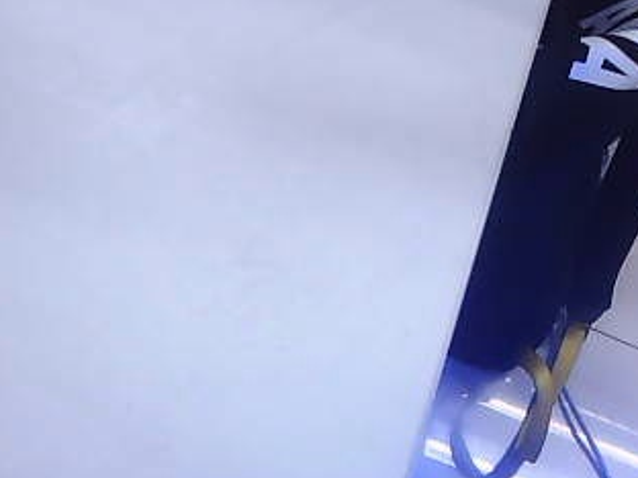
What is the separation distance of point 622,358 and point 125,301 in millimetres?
1105

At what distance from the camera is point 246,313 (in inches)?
10.15

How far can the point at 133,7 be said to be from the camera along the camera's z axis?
30.5 cm

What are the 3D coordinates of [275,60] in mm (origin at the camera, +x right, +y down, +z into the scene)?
(-15, -60, 310)

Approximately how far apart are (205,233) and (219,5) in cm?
9.2

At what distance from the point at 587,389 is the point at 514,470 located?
175 millimetres

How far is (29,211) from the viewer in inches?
10.12

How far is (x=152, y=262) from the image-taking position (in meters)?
0.26

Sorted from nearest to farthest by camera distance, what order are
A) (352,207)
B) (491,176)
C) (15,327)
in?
(15,327) → (352,207) → (491,176)

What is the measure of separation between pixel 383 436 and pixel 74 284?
9.2 centimetres

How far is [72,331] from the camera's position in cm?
24.3

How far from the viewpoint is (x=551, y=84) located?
872mm

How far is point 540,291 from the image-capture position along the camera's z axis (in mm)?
1035

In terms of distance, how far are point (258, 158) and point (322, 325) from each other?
0.06 meters

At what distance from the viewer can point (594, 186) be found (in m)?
0.99

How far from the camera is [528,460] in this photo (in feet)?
3.62

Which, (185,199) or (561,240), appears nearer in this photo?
(185,199)

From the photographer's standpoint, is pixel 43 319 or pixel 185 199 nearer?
pixel 43 319

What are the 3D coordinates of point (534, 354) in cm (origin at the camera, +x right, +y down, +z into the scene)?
(26.2, 14.0, 111.7)

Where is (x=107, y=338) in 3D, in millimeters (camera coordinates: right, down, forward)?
(-55, 26, 244)

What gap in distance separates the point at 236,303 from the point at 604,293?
36.58 inches

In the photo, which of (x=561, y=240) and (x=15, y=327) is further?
(x=561, y=240)

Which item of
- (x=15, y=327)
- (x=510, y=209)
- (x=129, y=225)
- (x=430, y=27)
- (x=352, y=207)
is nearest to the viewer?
(x=15, y=327)
